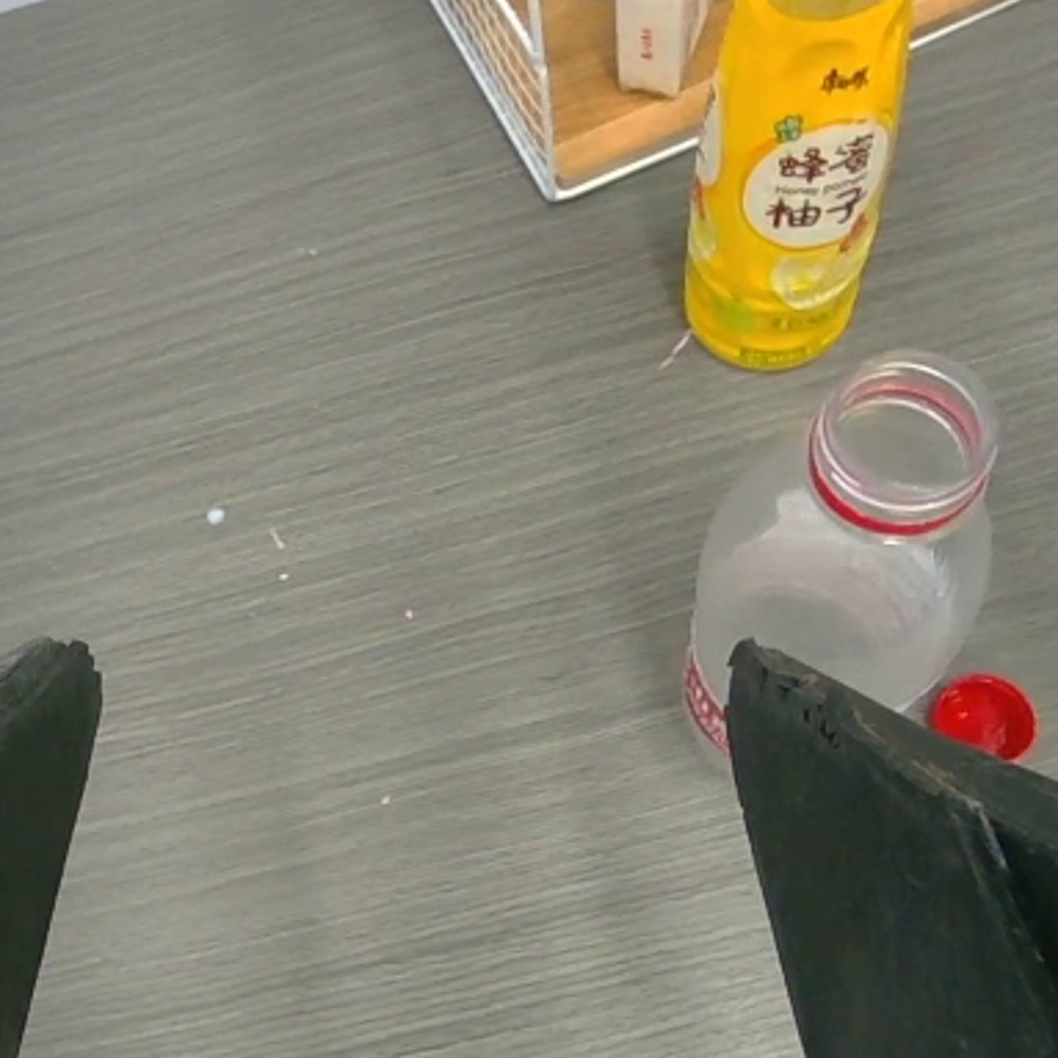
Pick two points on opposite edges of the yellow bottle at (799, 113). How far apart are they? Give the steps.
Physical size ~ 5.7 cm
Opposite edges: (713, 95), (894, 134)
Size in pixels = sqrt((894 - 713)**2 + (134 - 95)**2) = 185 px
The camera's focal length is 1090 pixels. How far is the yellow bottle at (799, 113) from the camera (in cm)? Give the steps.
Distance from the camera = focal length * physical size / size in pixels = 1090 * 5.7 / 185 = 33.6 cm
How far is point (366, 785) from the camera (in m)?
0.406
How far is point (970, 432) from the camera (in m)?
0.188
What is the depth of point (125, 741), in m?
0.429
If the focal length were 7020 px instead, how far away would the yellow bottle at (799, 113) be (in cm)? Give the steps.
Distance from the camera = focal length * physical size / size in pixels = 7020 * 5.7 / 185 = 216.3 cm
